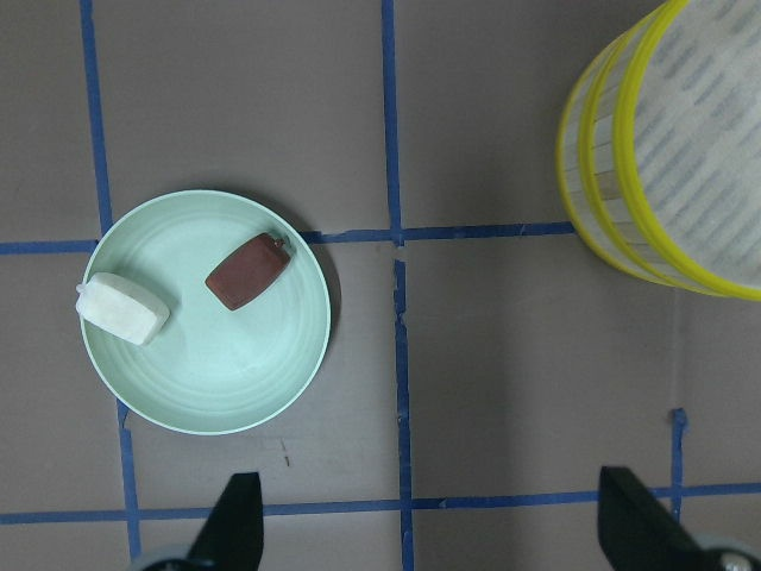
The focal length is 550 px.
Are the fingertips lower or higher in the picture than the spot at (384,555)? Higher
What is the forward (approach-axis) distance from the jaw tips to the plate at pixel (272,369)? 305 mm
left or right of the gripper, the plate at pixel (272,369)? Left
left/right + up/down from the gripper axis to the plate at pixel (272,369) Left by 109 mm; down by 47 mm
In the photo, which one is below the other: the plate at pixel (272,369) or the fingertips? The fingertips
